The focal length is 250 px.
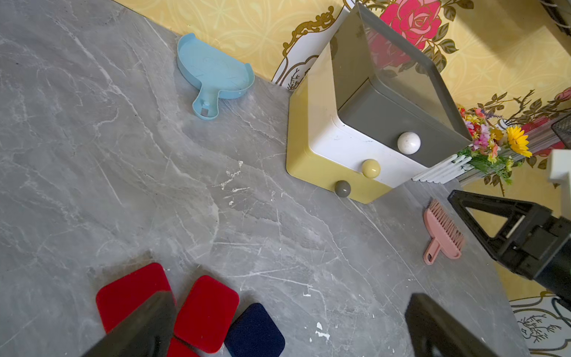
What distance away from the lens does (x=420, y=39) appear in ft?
1.610

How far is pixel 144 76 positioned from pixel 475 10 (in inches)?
23.51

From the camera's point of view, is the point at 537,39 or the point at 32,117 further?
the point at 537,39

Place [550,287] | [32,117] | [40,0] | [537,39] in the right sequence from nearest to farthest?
[550,287] → [32,117] → [40,0] → [537,39]

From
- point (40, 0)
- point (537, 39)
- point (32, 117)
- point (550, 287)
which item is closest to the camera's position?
point (550, 287)

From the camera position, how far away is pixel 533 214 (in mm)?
247

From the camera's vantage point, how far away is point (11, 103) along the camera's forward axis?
0.907ft

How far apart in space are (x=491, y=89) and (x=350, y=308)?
59.1cm

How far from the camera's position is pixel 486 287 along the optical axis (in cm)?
61.5

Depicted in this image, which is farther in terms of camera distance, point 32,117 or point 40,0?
point 40,0

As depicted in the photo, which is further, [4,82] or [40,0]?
[40,0]

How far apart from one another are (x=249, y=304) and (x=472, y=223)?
10.89 inches

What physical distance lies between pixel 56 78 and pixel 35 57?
3.5 centimetres

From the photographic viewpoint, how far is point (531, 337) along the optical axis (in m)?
0.641

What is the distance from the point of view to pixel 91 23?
37.2cm

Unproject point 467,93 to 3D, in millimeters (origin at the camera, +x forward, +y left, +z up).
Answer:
(598, -449, 196)

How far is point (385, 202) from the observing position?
0.558 metres

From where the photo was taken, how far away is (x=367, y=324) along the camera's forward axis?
15.43 inches

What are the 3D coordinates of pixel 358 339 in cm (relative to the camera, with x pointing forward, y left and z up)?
(37.2, -10.7, -22.0)

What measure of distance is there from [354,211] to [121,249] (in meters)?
0.382

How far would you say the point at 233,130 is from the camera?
0.424 metres

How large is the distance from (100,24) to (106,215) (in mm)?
299

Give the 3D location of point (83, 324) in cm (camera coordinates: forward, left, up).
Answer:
(23.4, 18.6, -12.6)
